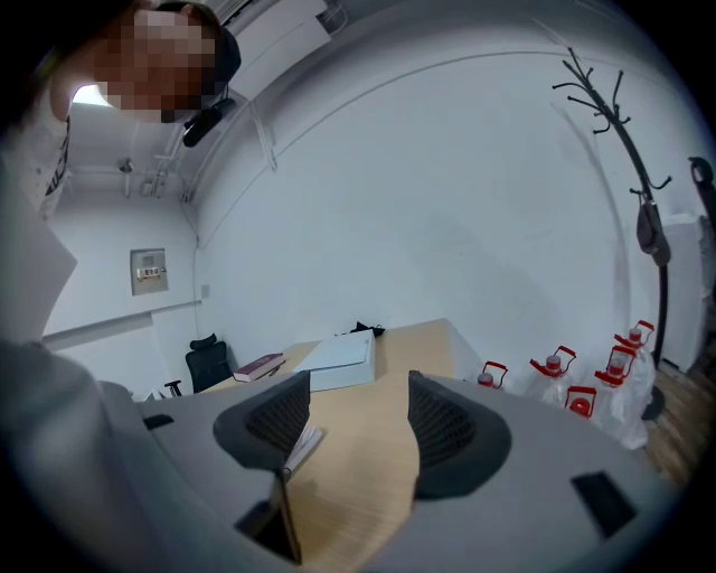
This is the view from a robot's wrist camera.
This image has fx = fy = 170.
What's the z-distance of point (458, 253) from the camera? Answer in inches. Number only.
=> 25.5
distance from point (217, 378) to point (311, 232)? Answer in inches. Number only.
=> 69.0
Point (280, 160) — depth? Answer in inches. Number only.
=> 38.3
What's the distance from my viewpoint to point (267, 279)? Answer in inches. Number only.
=> 45.0
How far into the scene is point (311, 232), counting from the camera? Answer in inches. Number only.
=> 36.7
Please report the distance between the lens and point (352, 159). Answer in inches. Number only.
=> 30.4
Which of point (284, 171) and point (217, 378) is at the greater distance from the camera?
=> point (217, 378)
Tell me the distance between point (280, 160) and point (352, 159). Answer in inches. Number only.
=> 23.9
